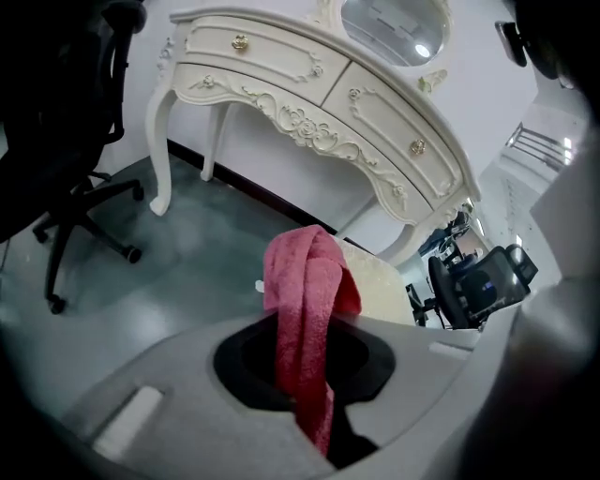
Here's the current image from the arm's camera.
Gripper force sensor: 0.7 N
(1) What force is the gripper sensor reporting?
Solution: The gripper force sensor reports 0.7 N.
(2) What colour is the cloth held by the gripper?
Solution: Pinkish red.
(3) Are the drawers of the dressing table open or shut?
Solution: The drawers are shut.
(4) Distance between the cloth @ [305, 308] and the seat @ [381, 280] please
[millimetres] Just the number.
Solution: 282
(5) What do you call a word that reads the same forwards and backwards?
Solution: It is called a palindrome.
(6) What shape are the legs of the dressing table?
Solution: The legs are curved.
